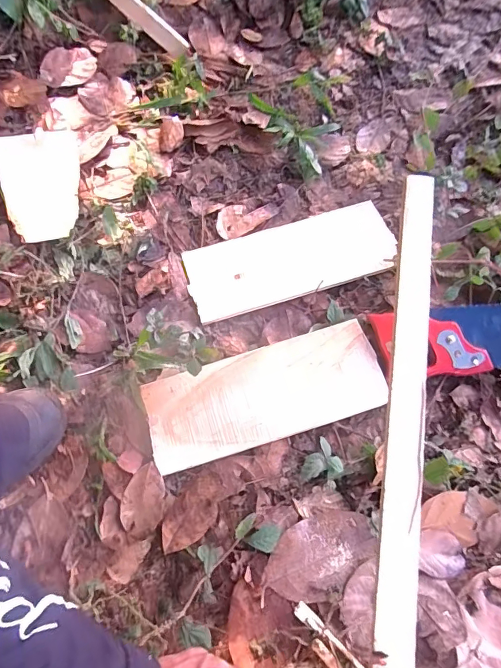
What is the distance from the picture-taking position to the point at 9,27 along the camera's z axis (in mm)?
762

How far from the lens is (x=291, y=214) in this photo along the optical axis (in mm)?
700

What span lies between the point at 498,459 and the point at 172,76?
796 millimetres

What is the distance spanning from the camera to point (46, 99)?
767 millimetres

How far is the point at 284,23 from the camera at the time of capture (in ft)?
2.846

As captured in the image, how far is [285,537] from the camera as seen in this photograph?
50.7 centimetres

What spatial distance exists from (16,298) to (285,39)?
0.709 metres

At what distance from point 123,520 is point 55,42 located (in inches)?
32.42

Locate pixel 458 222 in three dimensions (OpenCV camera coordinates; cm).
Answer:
(31.2, -16.7, 65.9)

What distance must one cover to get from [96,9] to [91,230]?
471 millimetres

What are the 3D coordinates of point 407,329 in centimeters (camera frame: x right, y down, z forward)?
(16.1, -0.5, 45.0)

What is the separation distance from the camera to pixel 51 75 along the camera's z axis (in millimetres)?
782

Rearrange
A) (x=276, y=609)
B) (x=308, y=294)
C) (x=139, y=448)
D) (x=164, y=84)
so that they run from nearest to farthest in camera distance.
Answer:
(x=276, y=609) < (x=139, y=448) < (x=308, y=294) < (x=164, y=84)

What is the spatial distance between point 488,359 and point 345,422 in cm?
19.9

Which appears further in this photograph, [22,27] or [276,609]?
[22,27]

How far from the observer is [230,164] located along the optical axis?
0.750 m

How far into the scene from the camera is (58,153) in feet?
2.345

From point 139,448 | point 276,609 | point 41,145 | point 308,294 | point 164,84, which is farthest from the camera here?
point 164,84

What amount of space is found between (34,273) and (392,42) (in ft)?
2.549

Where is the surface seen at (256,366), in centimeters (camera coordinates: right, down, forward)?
(0.8, 4.3, 58.7)

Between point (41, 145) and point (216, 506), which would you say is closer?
point (216, 506)

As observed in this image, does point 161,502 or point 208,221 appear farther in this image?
point 208,221

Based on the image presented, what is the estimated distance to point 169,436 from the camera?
0.559m
